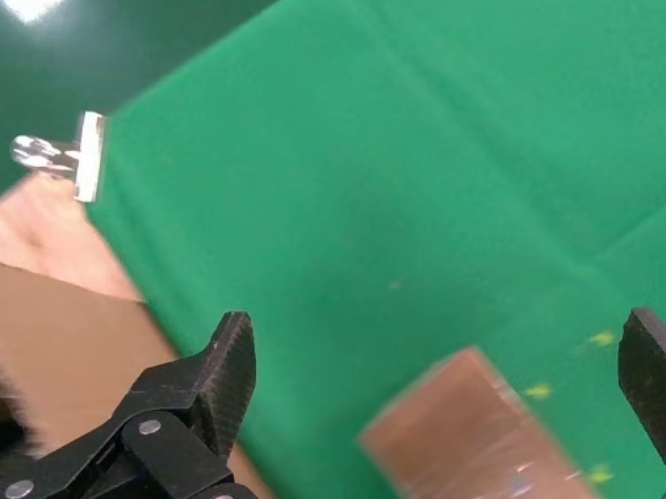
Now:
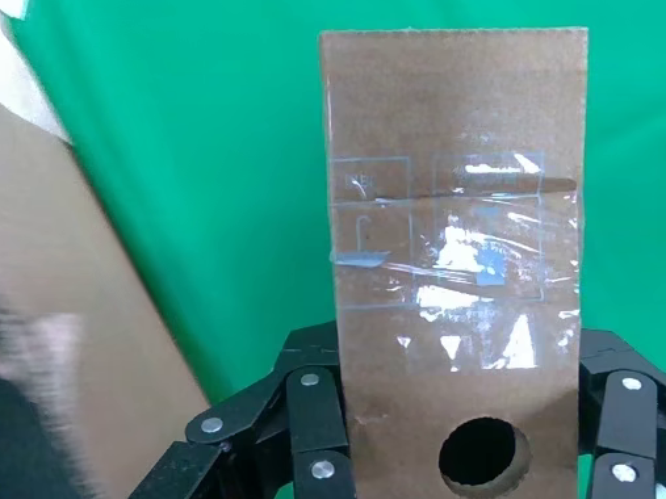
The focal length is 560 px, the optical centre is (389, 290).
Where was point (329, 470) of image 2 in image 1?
on the gripper
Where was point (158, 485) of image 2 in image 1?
on the gripper
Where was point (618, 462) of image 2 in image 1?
on the gripper
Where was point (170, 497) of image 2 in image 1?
on the gripper
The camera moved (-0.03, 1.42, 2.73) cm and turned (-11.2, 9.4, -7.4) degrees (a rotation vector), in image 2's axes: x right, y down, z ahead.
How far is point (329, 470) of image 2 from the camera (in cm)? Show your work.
In image 1: it moves with the camera, so can't triangulate
Depth ≈ 9.4 cm
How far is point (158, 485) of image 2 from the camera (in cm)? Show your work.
In image 1: it moves with the camera, so can't triangulate
Depth ≈ 9.3 cm
